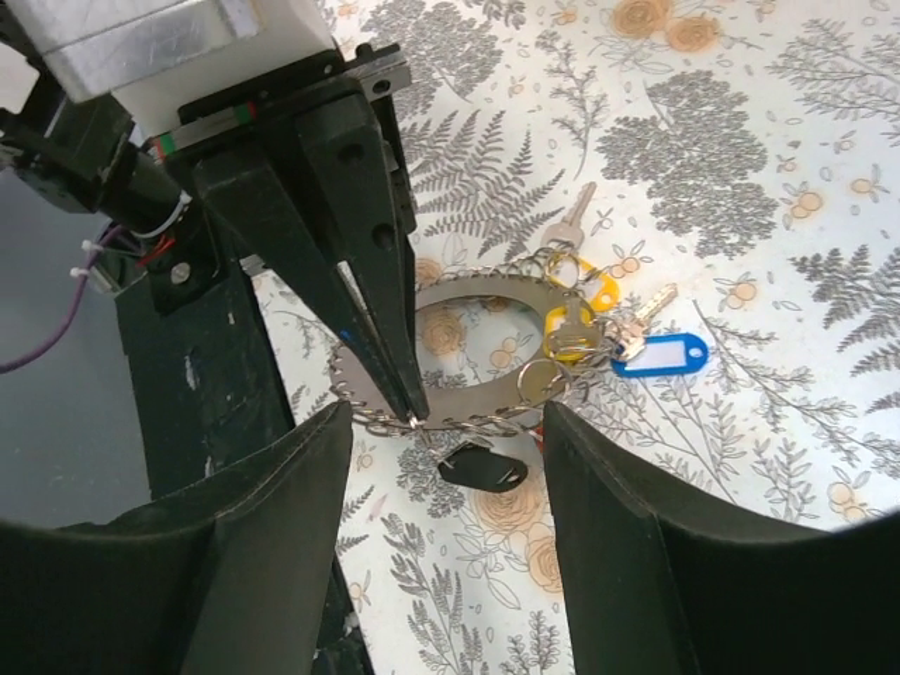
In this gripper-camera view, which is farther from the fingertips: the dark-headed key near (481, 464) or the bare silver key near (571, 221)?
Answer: bare silver key
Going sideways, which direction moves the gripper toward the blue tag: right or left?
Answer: right
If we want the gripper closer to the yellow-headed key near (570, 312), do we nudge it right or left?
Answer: right
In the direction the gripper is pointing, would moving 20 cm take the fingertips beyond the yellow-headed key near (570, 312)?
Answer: yes
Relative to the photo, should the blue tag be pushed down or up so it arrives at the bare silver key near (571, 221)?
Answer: up
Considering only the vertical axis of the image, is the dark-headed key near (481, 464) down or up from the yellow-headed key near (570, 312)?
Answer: down
